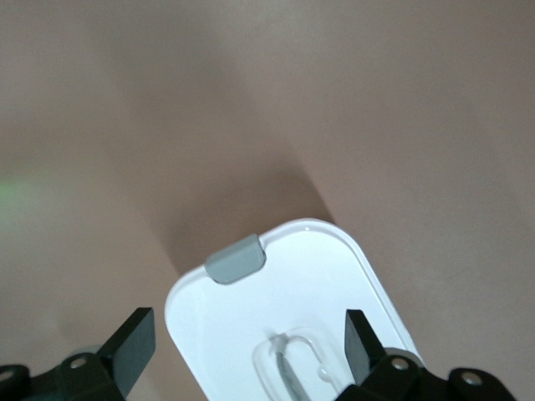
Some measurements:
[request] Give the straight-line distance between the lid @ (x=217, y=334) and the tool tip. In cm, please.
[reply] approx 21.4 centimeters
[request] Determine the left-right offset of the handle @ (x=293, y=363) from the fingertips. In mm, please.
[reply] About 36 millimeters to the right.
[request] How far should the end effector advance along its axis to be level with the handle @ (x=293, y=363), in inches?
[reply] About 7.1 inches, forward only.
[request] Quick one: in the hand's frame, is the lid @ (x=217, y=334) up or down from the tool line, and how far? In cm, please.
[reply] The gripper should go 9.8 centimeters down.
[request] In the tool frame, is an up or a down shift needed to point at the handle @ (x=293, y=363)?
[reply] Move the gripper down.
